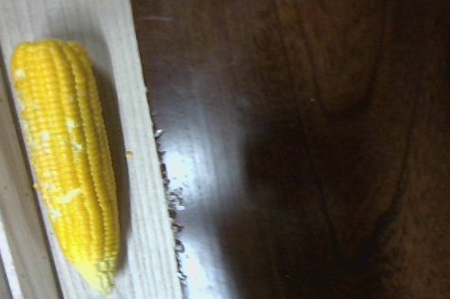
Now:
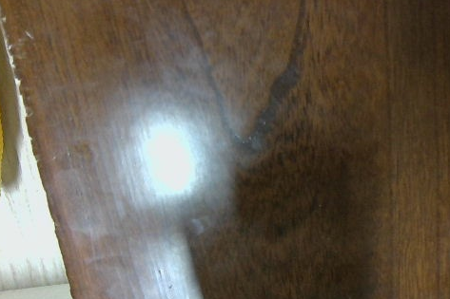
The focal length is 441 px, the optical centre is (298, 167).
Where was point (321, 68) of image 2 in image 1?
[417, 207]
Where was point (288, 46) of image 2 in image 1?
[392, 191]
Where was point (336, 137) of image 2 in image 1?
[426, 260]
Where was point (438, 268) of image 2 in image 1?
out of view
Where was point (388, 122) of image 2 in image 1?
out of view
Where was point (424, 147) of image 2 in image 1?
out of view
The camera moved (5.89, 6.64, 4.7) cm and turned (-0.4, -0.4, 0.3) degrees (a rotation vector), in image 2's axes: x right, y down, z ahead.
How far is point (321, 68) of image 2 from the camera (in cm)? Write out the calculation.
In image 1: (417, 207)
Lens distortion: small
Corrected for the turn = (417, 207) rotated by (0.4, 0.4, -0.3) degrees = (420, 203)
Parallax in y = 203 - 68 = 135 px
Pixels from centre = 203 - 167 = 36 px
Depth = (focal length · move down - pixels from centre · move ahead) / parallax = (441 · 6.64 - 36 · 4.7) / 135 = (2928.24 - 169.2) / 135 = 2759.04 / 135 = 20.4 cm
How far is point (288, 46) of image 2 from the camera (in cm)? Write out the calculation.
In image 1: (392, 191)
Lens distortion: small
Corrected for the turn = (392, 191) rotated by (0.4, 0.4, -0.3) degrees = (395, 187)
Parallax in y = 187 - 46 = 141 px
Pixels from centre = 187 - 167 = 20 px
Depth = (focal length · move down - pixels from centre · move ahead) / parallax = (441 · 6.64 - 20 · 4.7) / 141 = (2928.24 - 94) / 141 = 2834.24 / 141 = 20.1 cm
